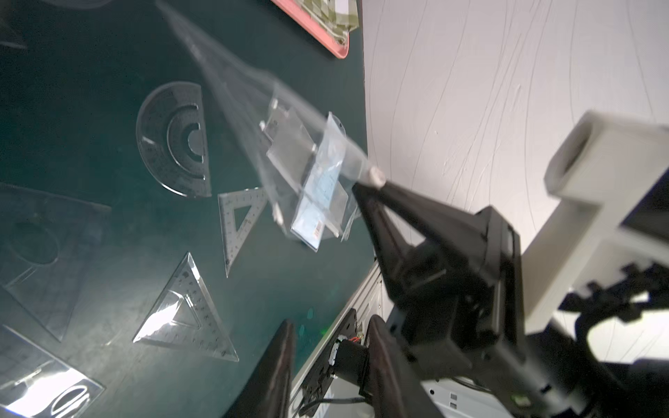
Question: Is the pink tray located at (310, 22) leftward or rightward of the gripper?
Answer: Left

Question: How far in front of the end effector tip, along its axis, is the pink tray? Measure in cm.
Answer: 35.2 cm

